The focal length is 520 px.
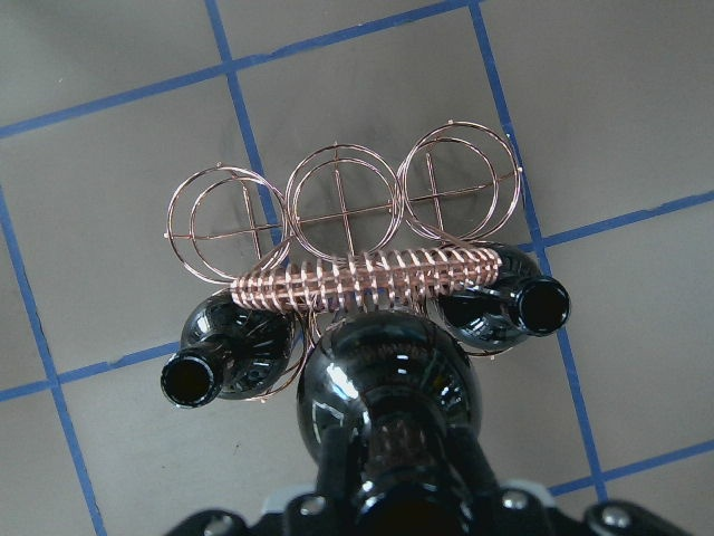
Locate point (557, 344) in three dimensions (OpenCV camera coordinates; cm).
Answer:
(18.6, 7.7, 49.4)

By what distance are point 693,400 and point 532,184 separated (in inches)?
10.37

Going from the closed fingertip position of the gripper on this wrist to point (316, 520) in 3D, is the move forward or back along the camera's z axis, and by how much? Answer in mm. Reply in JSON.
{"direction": "back", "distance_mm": 53}

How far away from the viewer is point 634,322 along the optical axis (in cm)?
49.4

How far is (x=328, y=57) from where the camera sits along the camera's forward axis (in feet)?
1.56

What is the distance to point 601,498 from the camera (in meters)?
0.50

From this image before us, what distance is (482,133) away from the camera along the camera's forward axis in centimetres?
48.3

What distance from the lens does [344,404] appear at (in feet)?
0.61

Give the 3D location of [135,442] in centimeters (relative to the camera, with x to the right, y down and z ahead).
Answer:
(-21.9, 17.1, 49.3)

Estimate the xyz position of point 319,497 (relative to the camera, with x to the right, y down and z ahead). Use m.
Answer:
(-0.010, 0.052, 0.115)

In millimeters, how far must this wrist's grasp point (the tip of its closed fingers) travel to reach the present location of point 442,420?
18

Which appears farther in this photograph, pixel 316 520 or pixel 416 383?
pixel 416 383

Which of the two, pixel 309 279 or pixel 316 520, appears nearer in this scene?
pixel 316 520

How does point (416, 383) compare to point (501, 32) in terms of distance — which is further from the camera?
point (501, 32)

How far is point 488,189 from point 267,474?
13.57 inches

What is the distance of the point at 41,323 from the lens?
48.6 centimetres

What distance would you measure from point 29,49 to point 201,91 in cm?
16.3

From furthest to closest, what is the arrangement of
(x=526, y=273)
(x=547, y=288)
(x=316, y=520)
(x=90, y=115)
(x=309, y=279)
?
(x=90, y=115) > (x=526, y=273) > (x=547, y=288) > (x=309, y=279) > (x=316, y=520)

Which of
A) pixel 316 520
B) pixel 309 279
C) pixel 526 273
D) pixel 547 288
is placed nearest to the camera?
pixel 316 520

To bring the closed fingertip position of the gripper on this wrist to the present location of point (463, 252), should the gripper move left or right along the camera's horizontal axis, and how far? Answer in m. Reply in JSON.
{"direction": "right", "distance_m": 0.024}

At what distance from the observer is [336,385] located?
0.19m

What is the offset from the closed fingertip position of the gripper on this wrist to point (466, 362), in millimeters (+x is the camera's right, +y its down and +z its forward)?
(32, -20, 53)

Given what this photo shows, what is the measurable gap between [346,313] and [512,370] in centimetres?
31.1

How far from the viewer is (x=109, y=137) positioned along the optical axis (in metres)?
0.48

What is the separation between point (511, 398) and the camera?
0.50 meters

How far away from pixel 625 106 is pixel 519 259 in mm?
266

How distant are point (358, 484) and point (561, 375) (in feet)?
1.38
